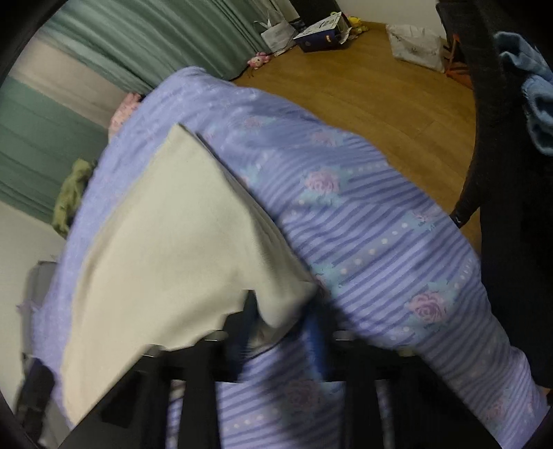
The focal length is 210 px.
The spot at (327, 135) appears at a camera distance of 0.16 meters.
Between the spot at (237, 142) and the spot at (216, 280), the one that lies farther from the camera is the spot at (237, 142).
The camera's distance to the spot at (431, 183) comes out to 0.56 meters.
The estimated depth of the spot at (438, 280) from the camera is 0.08 meters.
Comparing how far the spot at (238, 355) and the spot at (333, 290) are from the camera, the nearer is the spot at (238, 355).
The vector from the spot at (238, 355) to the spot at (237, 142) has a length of 0.16 meters.
